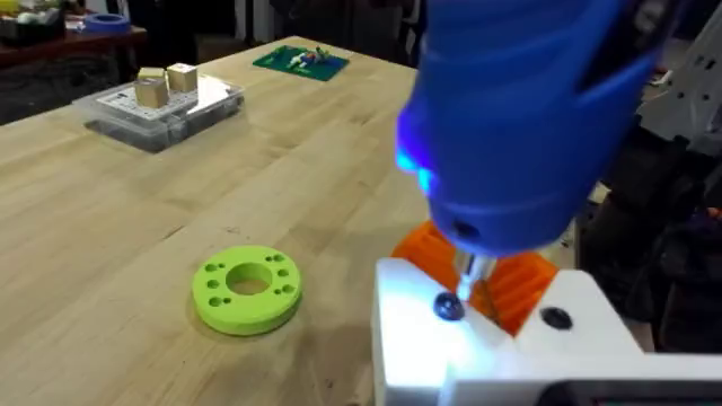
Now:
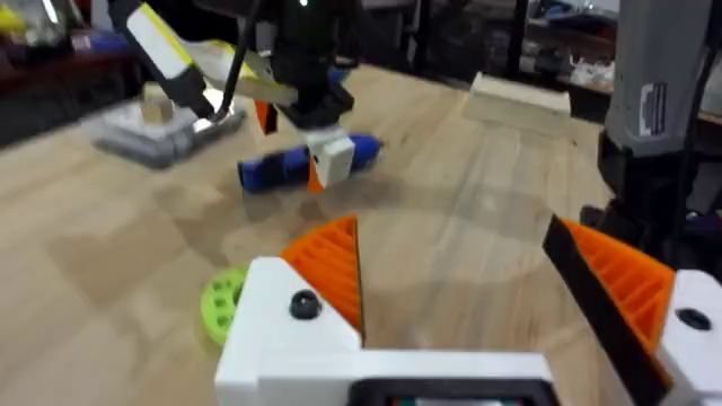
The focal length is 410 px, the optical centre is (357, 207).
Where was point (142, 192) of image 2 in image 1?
[134, 173]
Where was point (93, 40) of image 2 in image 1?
[86, 20]
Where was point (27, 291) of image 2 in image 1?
[14, 268]
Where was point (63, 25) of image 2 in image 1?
[57, 4]
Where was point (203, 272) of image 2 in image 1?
[195, 253]
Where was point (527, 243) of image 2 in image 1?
hidden
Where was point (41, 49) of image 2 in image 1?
[33, 26]
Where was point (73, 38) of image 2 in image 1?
[67, 18]
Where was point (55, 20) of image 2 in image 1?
[49, 1]
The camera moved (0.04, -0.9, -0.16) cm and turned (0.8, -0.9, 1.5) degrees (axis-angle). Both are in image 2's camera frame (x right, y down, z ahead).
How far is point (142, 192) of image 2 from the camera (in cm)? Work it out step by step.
Match in image 1: (134, 173)
Lens distortion: small
Without the rotation = (134, 173) rotated by (-0.8, 0.9, -1.5) degrees = (142, 185)
Shift in y = 185 - 192 = -7 px, too small to triangulate
Depth by eye ≈ 49.3 cm
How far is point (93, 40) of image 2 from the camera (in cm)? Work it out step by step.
Match in image 1: (86, 20)
Lens distortion: small
Without the rotation = (86, 20) rotated by (-0.8, 0.9, -1.5) degrees = (92, 36)
Shift in y = 36 - 40 = -4 px, too small to triangulate
Depth by eye ≈ 123.1 cm
